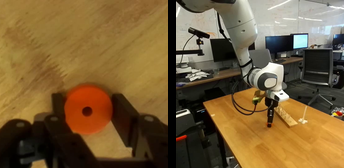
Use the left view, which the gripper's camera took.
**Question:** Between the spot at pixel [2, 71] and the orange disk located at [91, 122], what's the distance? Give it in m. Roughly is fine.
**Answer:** 0.08 m

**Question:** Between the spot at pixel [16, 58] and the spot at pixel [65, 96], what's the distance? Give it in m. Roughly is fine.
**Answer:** 0.05 m

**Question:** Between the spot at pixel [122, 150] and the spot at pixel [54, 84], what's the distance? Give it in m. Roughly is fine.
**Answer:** 0.08 m

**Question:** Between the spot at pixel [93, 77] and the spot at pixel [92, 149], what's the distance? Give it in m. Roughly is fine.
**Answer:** 0.06 m

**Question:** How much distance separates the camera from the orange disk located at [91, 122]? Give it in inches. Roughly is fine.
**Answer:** 7 in

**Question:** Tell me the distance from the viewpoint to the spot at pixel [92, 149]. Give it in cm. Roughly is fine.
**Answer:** 19 cm

